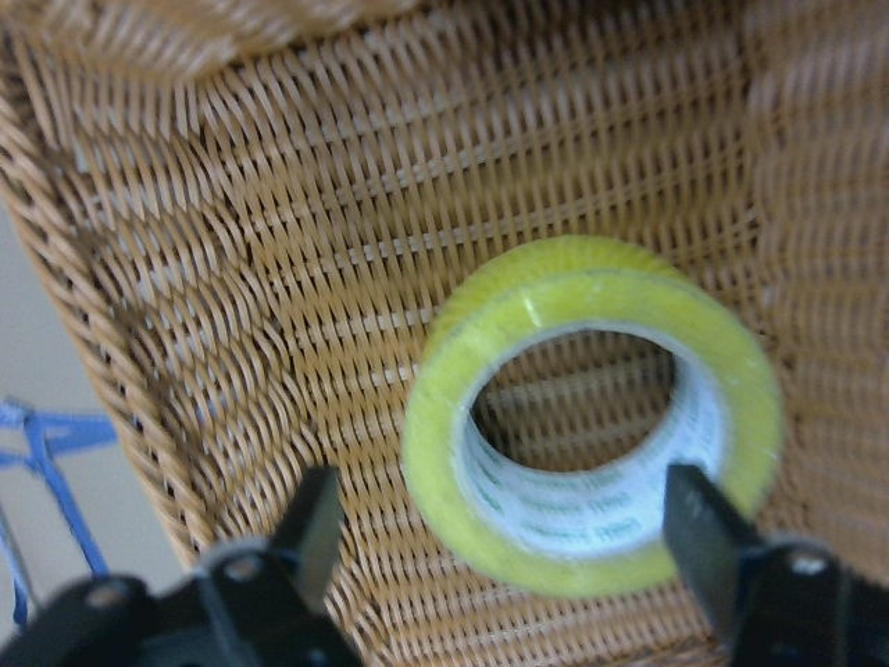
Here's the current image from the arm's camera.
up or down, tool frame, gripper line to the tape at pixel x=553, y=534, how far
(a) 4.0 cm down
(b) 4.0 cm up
a
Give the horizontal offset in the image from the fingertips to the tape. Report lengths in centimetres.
2.0 cm right
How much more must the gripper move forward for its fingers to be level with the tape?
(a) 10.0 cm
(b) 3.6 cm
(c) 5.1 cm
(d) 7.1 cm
c
